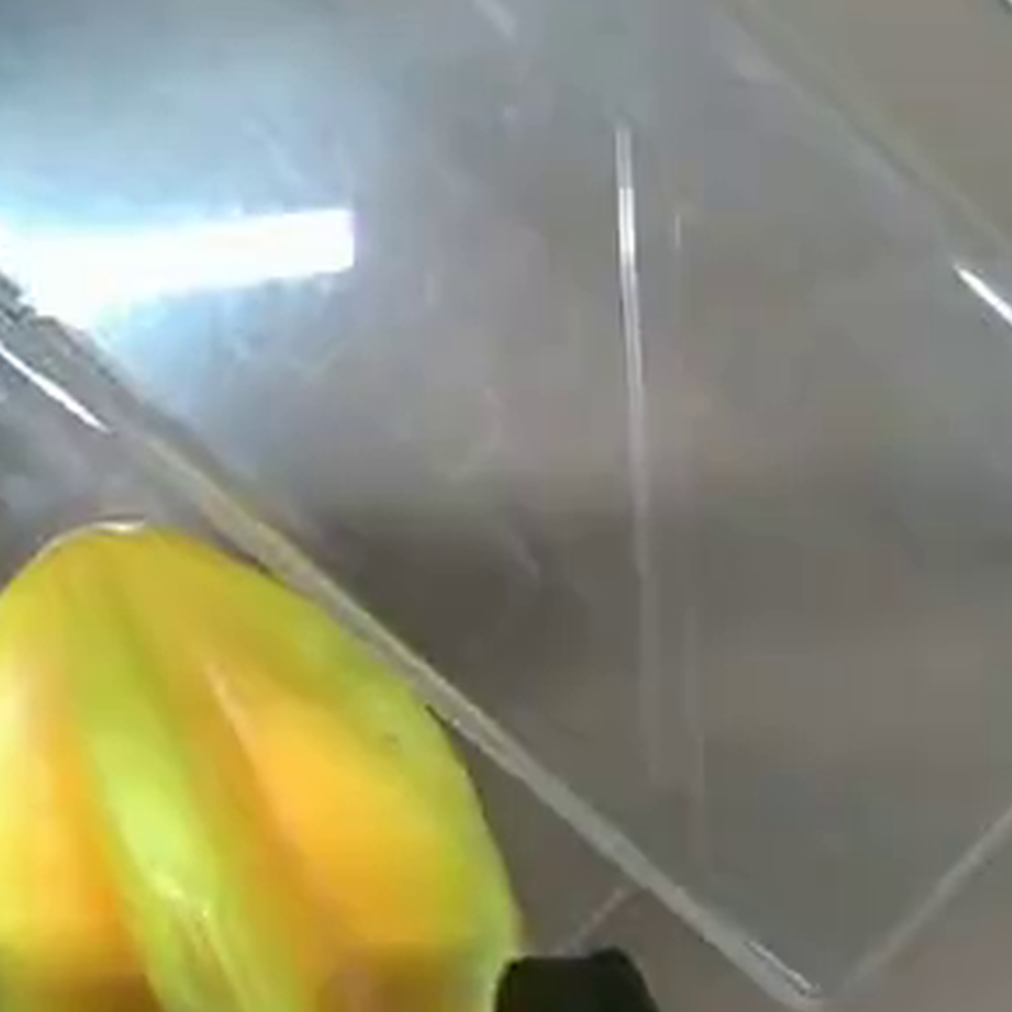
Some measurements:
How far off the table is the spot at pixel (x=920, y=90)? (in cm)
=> 0.0 centimetres
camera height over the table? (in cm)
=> 23.9 centimetres
